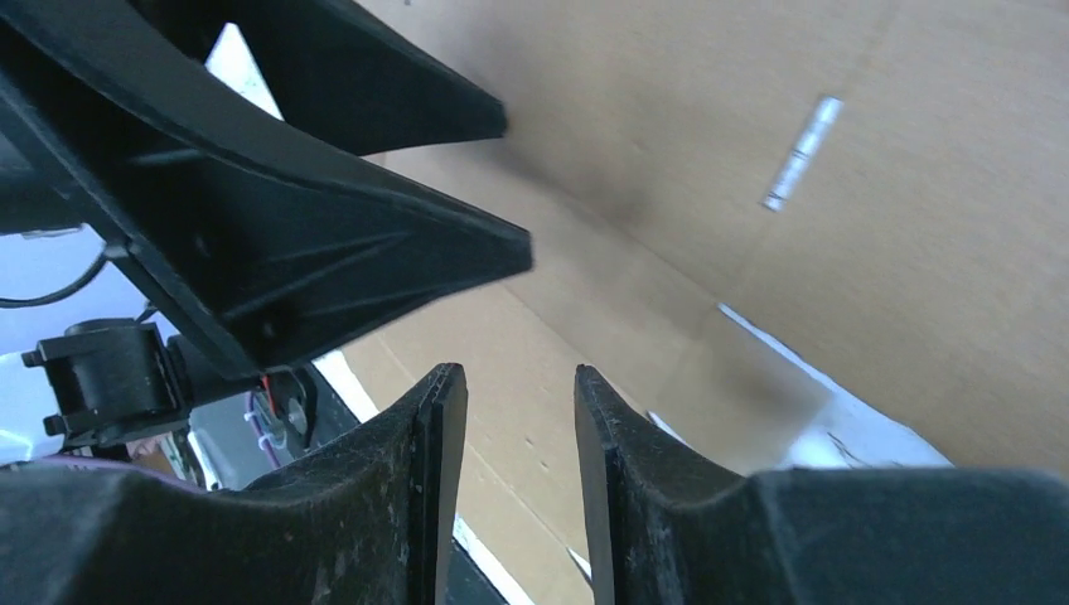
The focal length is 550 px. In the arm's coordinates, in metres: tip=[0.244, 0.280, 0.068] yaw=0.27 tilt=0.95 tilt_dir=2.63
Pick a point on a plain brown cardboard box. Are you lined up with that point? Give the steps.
Plain brown cardboard box: pixel (900, 276)
Going straight down, the gripper lands at: (634, 331)
Gap right in the picture ~ 0.074 m
Gap up in the picture ~ 0.029 m
Picture right, in the arm's axes = (cos(yaw), sin(yaw)) = (cos(0.27), sin(0.27)) = (0.964, 0.267)
Picture up, in the arm's axes = (-sin(yaw), cos(yaw)) = (-0.267, 0.964)
Move = gap right * picture right + gap up * picture up = 0.074 * (0.964, 0.267) + 0.029 * (-0.267, 0.964) = (0.064, 0.048) m
New position = tip + move = (0.244, 0.280) + (0.064, 0.048) = (0.308, 0.328) m
Distance to move = sqrt(0.064**2 + 0.048**2) = 0.080 m
Lined up (within 0.02 m)? 0.080 >= 0.02, so no
